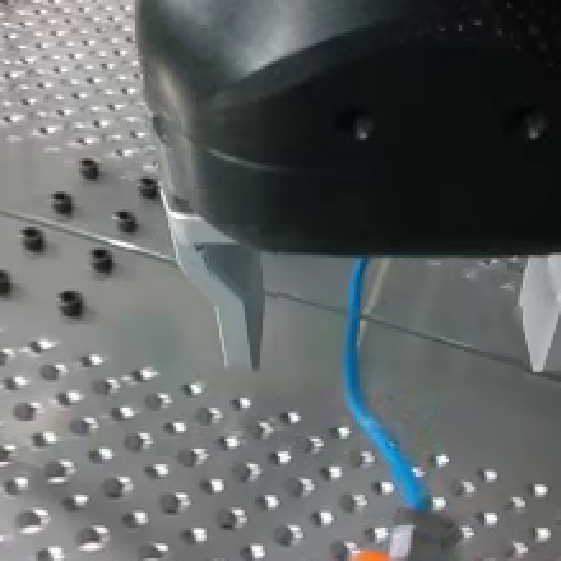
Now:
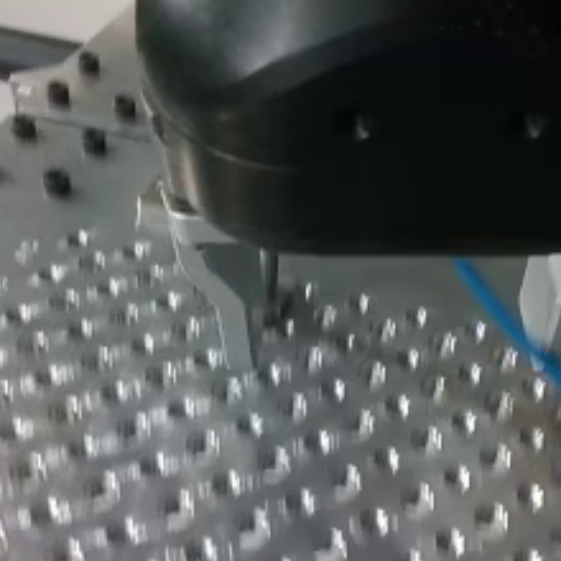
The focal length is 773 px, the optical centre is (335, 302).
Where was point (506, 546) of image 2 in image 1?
out of view
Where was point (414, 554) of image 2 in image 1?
out of view
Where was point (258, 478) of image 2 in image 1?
out of view
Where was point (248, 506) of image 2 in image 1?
out of view
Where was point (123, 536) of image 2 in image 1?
out of view
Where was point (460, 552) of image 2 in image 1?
out of view
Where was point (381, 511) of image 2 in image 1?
out of view
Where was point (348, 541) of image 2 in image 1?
out of view
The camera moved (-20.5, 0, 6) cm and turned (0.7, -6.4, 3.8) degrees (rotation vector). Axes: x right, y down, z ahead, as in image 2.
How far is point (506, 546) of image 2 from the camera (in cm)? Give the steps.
Same point in image 1: out of view, so can't triangulate
Estimated depth ~ 20.3 cm
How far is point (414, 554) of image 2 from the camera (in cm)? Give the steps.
Same point in image 1: out of view, so can't triangulate
Estimated depth ~ 19.9 cm
